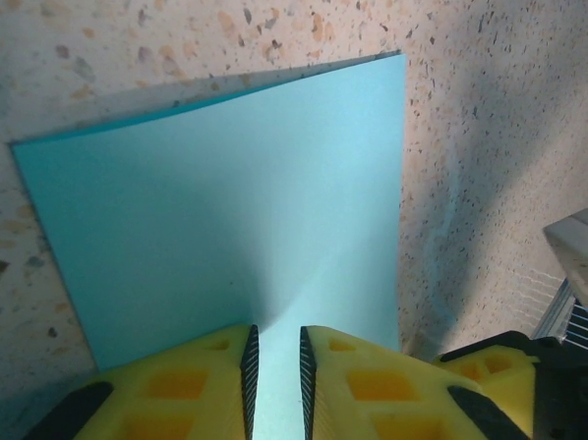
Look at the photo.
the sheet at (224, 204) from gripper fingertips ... 4 centimetres
